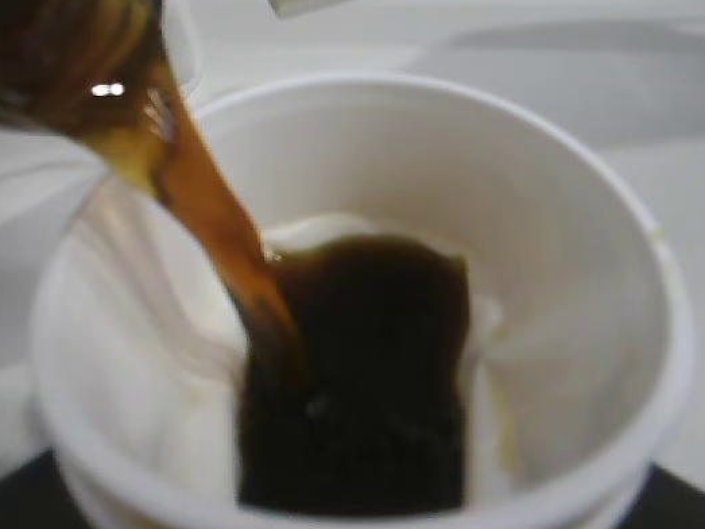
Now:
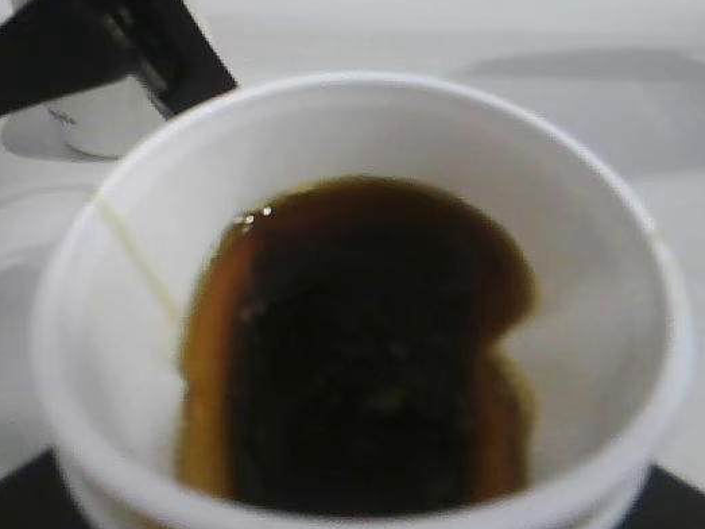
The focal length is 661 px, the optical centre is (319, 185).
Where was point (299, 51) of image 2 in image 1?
[282, 26]
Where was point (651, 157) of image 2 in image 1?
[637, 129]
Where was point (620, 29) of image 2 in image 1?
[607, 3]
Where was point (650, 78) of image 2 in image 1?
[636, 52]
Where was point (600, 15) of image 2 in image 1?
out of view
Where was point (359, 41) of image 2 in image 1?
[342, 15]
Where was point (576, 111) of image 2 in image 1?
[561, 84]
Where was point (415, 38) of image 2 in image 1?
[400, 13]
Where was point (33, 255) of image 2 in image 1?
[5, 231]
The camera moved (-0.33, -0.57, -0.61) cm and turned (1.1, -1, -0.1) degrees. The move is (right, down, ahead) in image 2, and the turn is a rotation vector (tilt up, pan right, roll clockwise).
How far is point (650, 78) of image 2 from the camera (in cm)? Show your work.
Same point in image 1: (636, 52)
Lens distortion: small
Corrected for the turn = (636, 52) rotated by (-1.1, 1, 0.1) degrees = (649, 65)
Disparity in y = 65 − 78 = -13 px
Pixels from centre = 65 − 185 = -120 px
Depth = (focal length × move down − pixels from centre × move ahead) / disparity = (661 × (-0.57) − (-120) × (-0.61)) / (-13) = (-376.77 − 73.2) / (-13) = -449.97 / (-13) = 34.6 cm
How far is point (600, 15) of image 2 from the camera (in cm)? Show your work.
Same point in image 1: out of view, so can't triangulate
Depth by eye ≈ 39.7 cm
